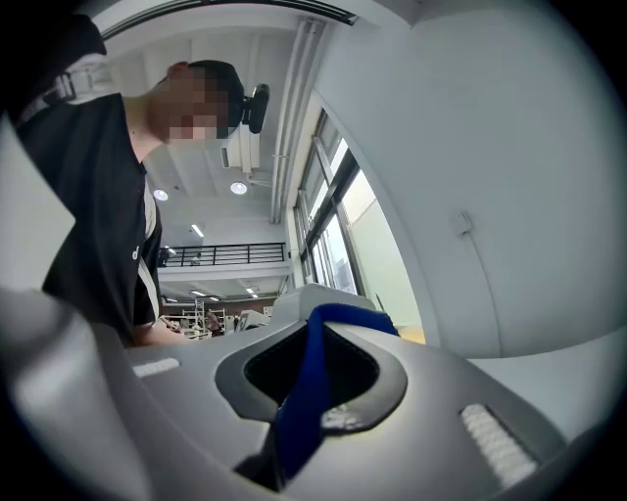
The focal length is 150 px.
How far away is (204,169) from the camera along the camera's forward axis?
11.278 ft

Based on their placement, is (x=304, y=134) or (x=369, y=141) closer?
(x=369, y=141)

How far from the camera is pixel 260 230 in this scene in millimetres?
5434

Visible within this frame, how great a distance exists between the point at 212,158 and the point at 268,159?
1.629m

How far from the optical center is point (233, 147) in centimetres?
315.5

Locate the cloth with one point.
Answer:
(318,362)

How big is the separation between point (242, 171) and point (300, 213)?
87.64 inches

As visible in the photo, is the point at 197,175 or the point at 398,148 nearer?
the point at 398,148

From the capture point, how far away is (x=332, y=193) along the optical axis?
2.021 metres

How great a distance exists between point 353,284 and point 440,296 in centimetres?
127.2

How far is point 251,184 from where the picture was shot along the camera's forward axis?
15.069 ft

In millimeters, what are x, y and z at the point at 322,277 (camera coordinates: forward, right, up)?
(2873, 133, -583)

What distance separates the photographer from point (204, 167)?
337.8 cm

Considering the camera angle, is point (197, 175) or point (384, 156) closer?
point (384, 156)

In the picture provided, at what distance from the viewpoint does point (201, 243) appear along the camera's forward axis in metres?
4.532

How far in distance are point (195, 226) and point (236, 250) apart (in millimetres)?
1751

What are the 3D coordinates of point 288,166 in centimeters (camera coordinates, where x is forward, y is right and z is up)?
(373.5, -75.4, 222.6)

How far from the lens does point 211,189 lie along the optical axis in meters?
4.163

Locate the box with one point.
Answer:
(313,294)
